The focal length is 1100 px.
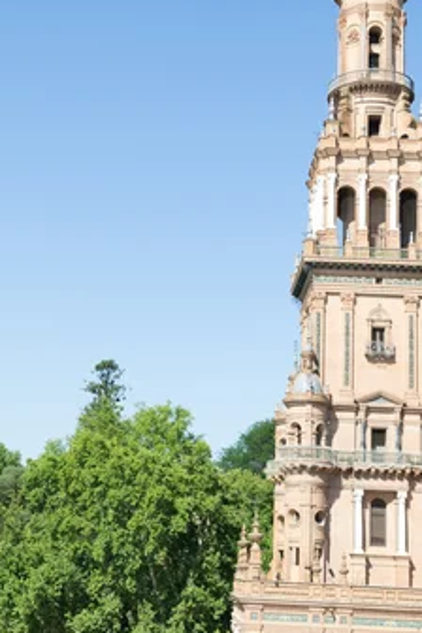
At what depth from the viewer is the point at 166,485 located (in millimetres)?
51734

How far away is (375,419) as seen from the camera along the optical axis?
1807 inches

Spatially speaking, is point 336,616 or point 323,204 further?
point 323,204

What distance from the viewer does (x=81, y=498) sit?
5381cm

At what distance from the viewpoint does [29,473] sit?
58113mm

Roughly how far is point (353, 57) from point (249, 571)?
23.9 metres

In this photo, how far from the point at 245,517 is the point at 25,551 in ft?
39.2

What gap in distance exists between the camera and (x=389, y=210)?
48.2 meters

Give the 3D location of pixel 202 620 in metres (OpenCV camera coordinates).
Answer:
(-0.40, 13.88, 50.85)

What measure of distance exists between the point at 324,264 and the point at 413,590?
13820 mm

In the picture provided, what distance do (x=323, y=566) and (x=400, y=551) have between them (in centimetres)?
325

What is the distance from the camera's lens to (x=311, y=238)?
47.6m

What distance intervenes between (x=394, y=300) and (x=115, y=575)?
18133 mm

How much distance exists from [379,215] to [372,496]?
12694 millimetres

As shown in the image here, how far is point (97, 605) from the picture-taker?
5173cm

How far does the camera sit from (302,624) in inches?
1602

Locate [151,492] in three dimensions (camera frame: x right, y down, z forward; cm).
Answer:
(-273, 807, 5082)

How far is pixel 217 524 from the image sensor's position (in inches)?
2114

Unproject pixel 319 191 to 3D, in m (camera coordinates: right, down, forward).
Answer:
(4.83, -5.59, 49.04)

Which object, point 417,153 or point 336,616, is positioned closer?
point 336,616
